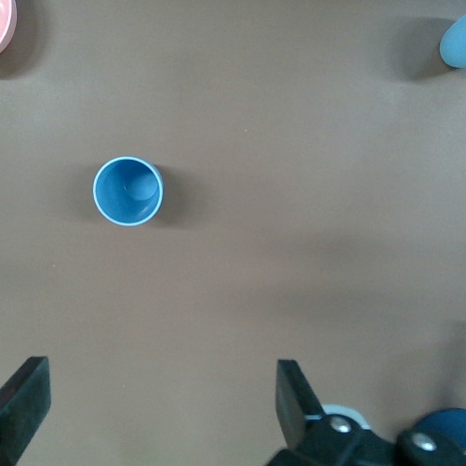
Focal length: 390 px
Q1. tcp to the cup at [128, 184] along the approach axis, how far
No need to be exact.
A1. Roughly 39 cm

Q2. In this camera frame, is the cup at [128, 184] above or below where the gripper is pointing, i.e. should it move up or down?
A2. Up

Q3. how far left-right is the cup at [128, 184] relative to the hand
No need to be exact.
A3. 7 cm left

